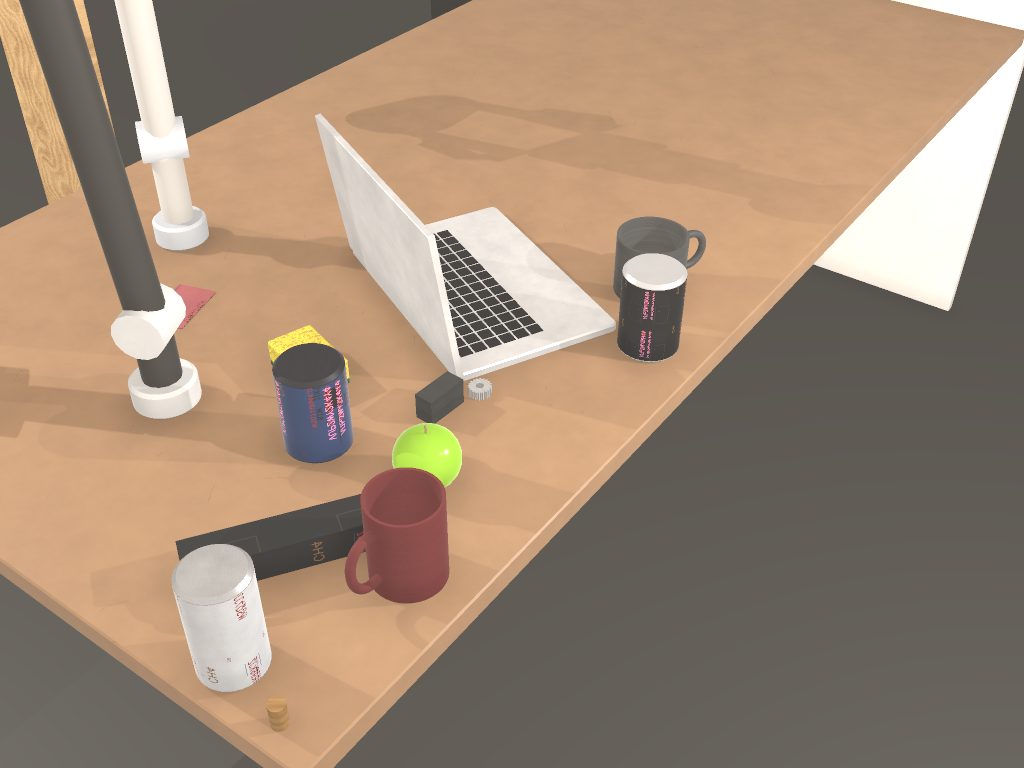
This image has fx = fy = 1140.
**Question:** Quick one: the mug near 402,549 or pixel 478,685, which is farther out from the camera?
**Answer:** Pixel 478,685.

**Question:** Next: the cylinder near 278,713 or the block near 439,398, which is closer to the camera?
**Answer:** The cylinder.

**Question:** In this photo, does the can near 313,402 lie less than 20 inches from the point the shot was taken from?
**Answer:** No.

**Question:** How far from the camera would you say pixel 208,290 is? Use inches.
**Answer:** Roughly 57.3 inches.

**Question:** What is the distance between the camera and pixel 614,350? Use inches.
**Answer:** Roughly 53.6 inches.

